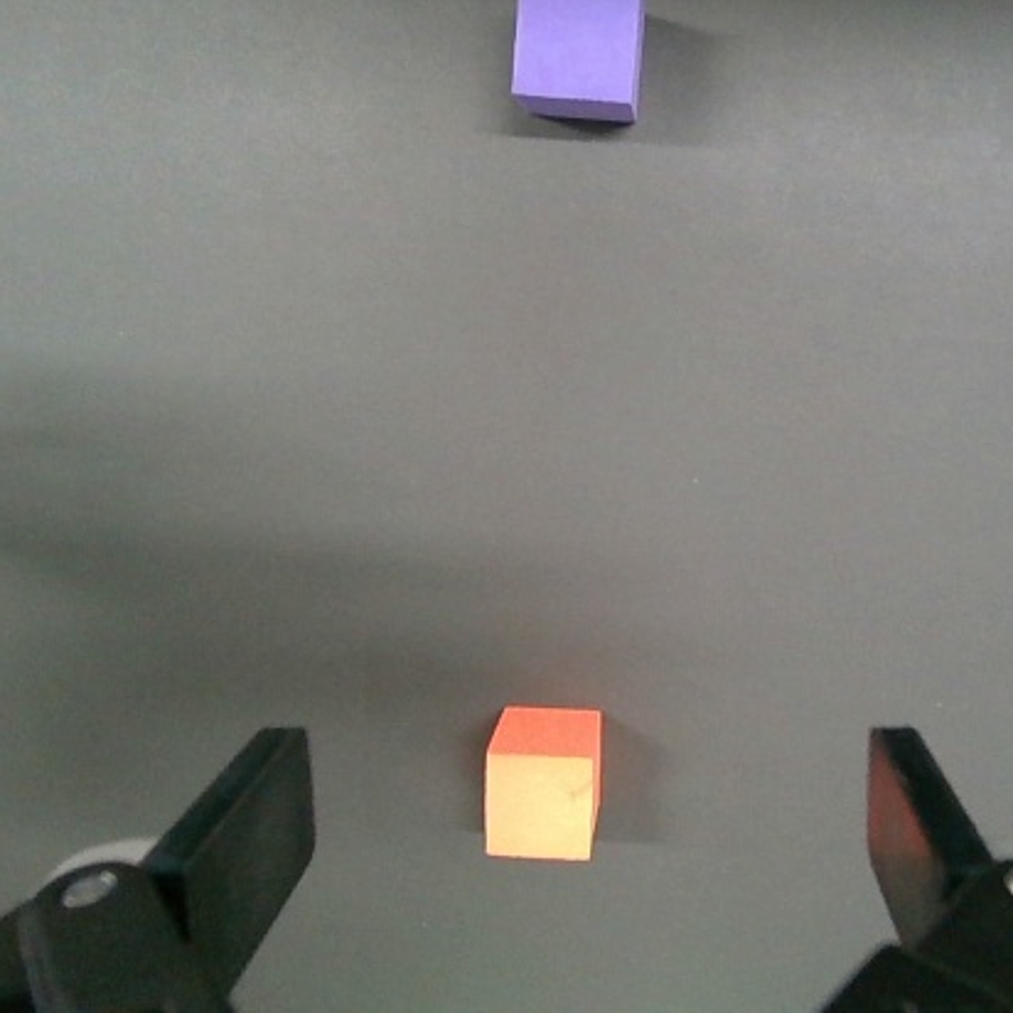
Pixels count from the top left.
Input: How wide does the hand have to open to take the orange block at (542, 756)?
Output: roughly 0.063 meters
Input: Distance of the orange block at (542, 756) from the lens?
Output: roughly 0.532 meters
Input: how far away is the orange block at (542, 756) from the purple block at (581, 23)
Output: roughly 0.393 meters
